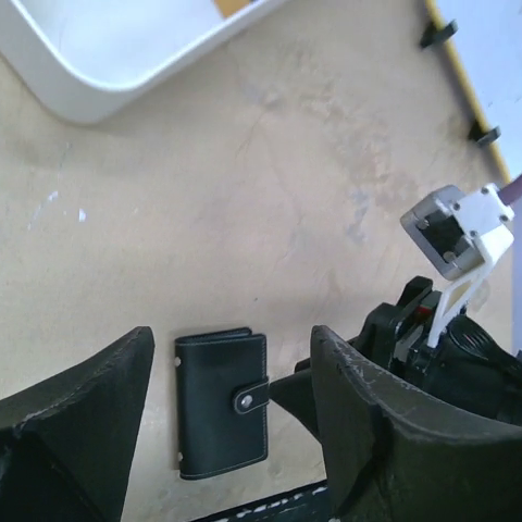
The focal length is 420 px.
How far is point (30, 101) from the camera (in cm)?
27.2
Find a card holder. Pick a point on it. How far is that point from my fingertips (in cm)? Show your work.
Where the fingertips would meet: at (231, 336), depth: about 14.8 cm
Card holder: at (221, 364), depth: about 32.9 cm
Forward = object depth - fingertip depth = 32.9 - 14.8 = 18.1 cm
Right of the fingertips: about -1.8 cm
Down from the fingertips: about 5.3 cm
Distance = sqrt(forward^2 + right^2 + down^2) = sqrt(18.1^2 + (-1.8)^2 + 5.3^2) = 18.9 cm
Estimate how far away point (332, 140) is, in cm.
42.6
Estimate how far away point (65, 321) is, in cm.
28.2
